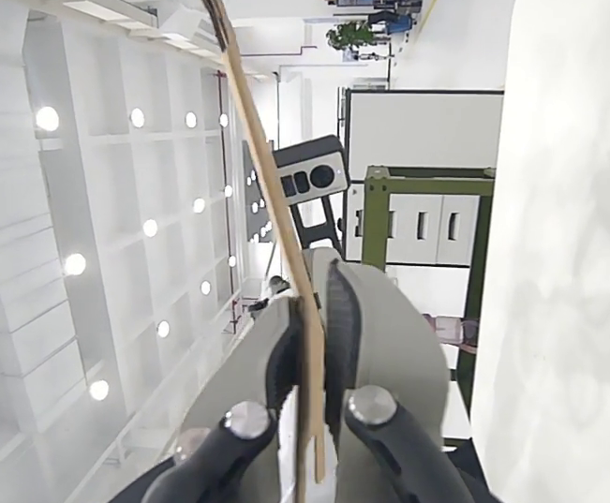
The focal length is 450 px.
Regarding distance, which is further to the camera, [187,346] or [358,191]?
[187,346]

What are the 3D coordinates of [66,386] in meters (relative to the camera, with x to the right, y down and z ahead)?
(-2.591, 1.440, 4.784)

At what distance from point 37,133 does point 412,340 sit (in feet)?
18.410

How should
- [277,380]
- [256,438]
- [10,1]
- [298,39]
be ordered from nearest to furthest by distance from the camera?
[256,438], [277,380], [10,1], [298,39]

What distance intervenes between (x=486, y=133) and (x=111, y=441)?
17.241ft

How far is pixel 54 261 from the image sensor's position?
482.4cm

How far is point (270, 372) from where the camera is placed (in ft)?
0.317

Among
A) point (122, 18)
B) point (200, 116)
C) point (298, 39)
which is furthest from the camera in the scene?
point (200, 116)

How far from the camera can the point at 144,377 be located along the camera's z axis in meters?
5.714

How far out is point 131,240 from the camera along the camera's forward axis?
553.9cm

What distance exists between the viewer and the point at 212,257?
7.099m

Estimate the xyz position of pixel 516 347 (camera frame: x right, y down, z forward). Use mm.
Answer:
(221, 98, 449)

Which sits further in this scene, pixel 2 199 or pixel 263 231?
pixel 263 231

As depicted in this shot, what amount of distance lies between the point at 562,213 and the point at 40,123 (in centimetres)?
549.4

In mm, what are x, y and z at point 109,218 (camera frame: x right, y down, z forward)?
(-2267, -389, 5285)

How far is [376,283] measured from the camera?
0.363 ft

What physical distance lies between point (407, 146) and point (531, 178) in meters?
1.170

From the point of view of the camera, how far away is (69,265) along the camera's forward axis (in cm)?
512.9

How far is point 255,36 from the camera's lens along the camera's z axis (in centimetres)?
632.4

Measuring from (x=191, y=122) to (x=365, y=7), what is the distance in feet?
9.620

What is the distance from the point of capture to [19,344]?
436.6cm

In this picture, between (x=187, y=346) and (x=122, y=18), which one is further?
(x=187, y=346)

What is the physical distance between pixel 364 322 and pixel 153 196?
244.74 inches
